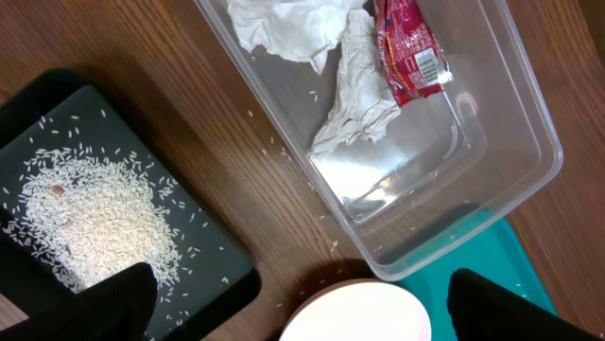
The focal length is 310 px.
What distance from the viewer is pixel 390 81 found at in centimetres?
27.9

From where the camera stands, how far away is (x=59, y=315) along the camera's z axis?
0.201 ft

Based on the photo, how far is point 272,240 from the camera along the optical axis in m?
0.34

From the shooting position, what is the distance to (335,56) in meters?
0.30

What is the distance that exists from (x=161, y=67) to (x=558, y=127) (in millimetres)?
450

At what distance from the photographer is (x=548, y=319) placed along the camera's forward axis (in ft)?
0.21

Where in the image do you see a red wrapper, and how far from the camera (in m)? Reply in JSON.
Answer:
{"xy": [406, 51], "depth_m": 0.280}

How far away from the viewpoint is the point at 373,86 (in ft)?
1.00

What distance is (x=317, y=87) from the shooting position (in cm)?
30.8

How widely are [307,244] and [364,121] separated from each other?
14.9 centimetres

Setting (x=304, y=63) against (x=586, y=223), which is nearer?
(x=304, y=63)

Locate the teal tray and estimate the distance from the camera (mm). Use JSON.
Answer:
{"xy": [501, 256], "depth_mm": 382}

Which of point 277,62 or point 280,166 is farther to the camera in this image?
point 280,166

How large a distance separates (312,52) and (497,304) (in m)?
0.27

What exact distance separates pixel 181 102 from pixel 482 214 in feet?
0.97

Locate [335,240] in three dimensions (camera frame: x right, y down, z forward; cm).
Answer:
(3.6, 7.8, 35.0)

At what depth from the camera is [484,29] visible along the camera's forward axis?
0.808ft

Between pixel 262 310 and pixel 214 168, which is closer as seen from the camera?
pixel 214 168

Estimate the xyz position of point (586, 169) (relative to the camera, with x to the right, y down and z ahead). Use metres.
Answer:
(0.354, -0.003, 0.381)
